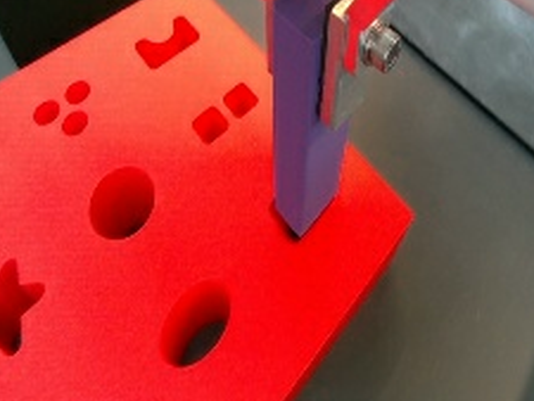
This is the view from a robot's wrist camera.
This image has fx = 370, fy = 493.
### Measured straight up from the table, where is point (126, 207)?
It's 1.0 in up.

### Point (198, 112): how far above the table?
It's 2.0 in up.

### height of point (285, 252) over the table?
It's 2.0 in up.

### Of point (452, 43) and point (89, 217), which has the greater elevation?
Point (89, 217) is higher.

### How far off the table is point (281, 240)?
It's 2.0 in up.

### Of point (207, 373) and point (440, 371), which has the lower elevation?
It's point (440, 371).

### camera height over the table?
The camera is at 9.3 in.

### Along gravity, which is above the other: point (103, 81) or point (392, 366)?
Point (103, 81) is higher.

